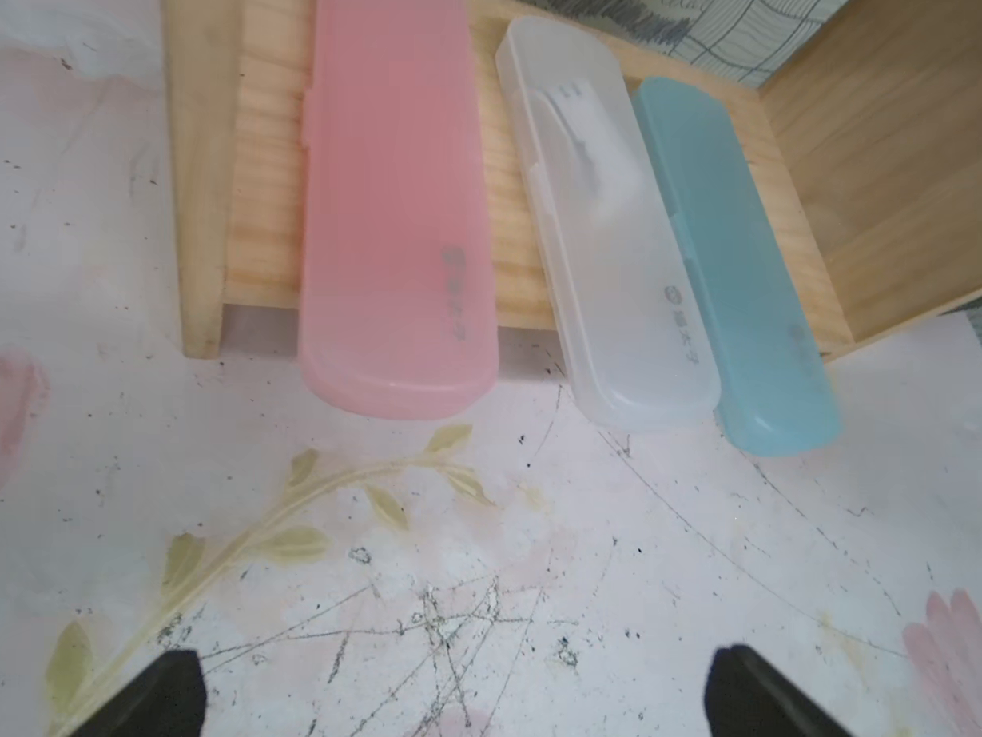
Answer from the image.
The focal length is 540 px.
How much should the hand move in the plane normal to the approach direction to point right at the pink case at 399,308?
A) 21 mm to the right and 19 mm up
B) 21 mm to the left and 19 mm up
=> B
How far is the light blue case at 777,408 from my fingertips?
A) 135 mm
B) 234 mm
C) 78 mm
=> B
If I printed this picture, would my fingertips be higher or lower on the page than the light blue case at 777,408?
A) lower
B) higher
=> A
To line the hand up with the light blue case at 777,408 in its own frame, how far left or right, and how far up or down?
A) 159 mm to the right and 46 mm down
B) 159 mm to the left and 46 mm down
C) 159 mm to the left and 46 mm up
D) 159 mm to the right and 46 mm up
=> A
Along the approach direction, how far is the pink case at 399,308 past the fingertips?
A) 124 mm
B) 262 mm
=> A
